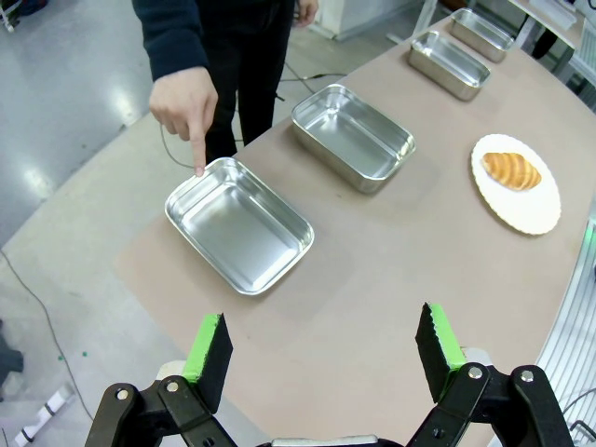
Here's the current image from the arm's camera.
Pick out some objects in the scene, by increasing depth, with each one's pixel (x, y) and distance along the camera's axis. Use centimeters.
rectangular metal tray: [247, 233], 48.1 cm
croissant: [512, 170], 52.6 cm
white plate: [536, 210], 53.1 cm
rectangular metal tray: [363, 146], 56.2 cm
rectangular metal tray: [443, 61], 69.9 cm
rectangular metal tray: [468, 27], 78.1 cm

